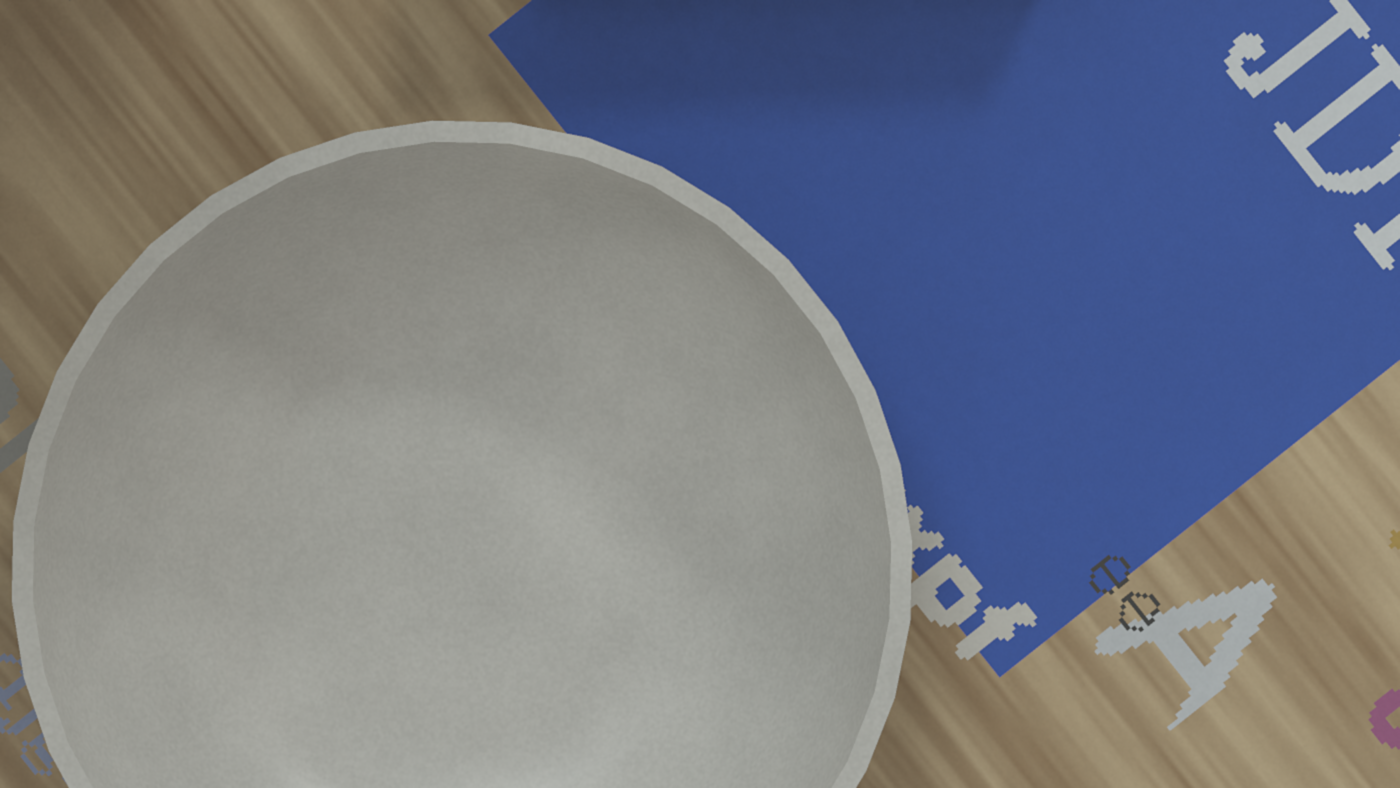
Prompt: Where along the depth axis is the bowl at <461, 490>, counting from the camera (cm)?
Response: 85.5

Prompt: Between point <846, 110> and point <755, 444>, what's the distance (cm)?
Response: 5.2

Prompt: Range to point <214, 375> (cm)?
Response: 84.7

Prompt: At what distance from the camera does point <755, 444> appear (cm)?
Response: 84.8

Prompt: How far back from the lens is point <1160, 395> (cm)?
Response: 85.8

